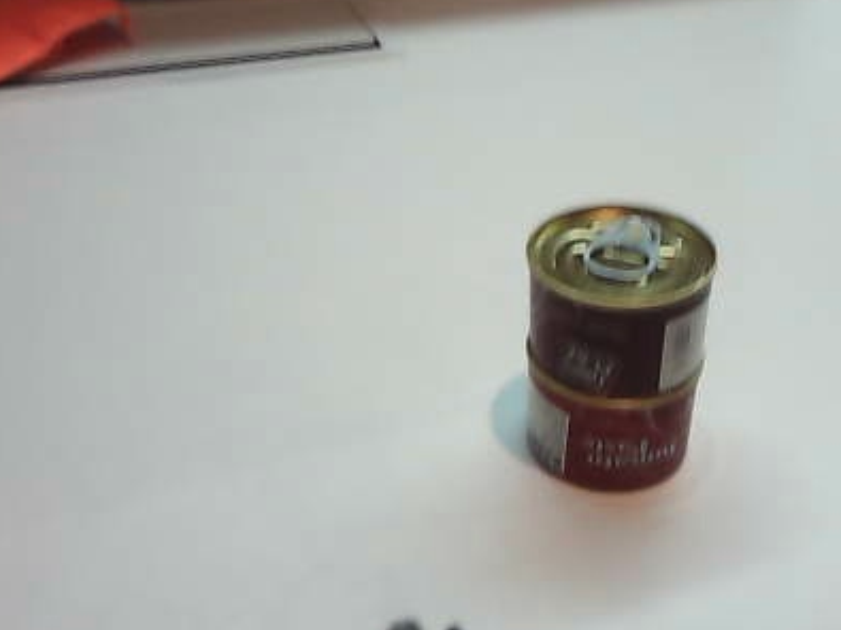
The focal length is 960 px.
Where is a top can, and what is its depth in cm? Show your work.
Pixel: (616, 254)
Opposite edges: (529, 257), (714, 257)
Span in the image = 714 − 529 = 185 px
True span ≈ 5.2 cm
Depth = focal length × true span ÷ span in the image = 960 × 5.2 ÷ 185 = 27.0 cm
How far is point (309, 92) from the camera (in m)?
0.544
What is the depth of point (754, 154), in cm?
49.1
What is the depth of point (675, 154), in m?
0.489
